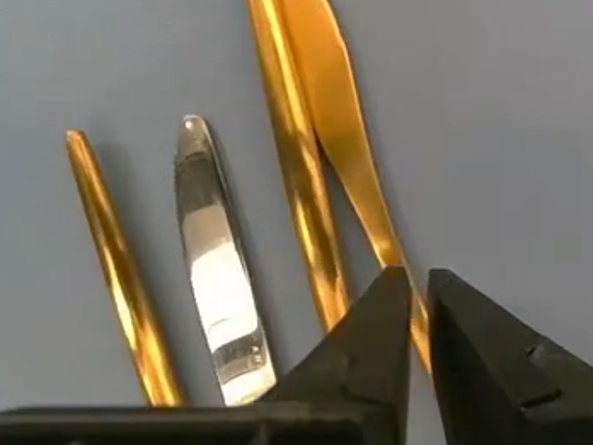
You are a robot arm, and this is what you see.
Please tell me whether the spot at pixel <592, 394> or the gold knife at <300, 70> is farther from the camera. The gold knife at <300, 70>.
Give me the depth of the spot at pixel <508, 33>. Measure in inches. 4.3 in.
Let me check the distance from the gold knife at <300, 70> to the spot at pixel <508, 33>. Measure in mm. 44 mm.
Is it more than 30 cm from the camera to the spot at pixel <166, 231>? No.
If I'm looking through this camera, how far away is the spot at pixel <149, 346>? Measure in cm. 13.8 cm.
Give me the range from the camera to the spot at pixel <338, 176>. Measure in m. 0.120 m.
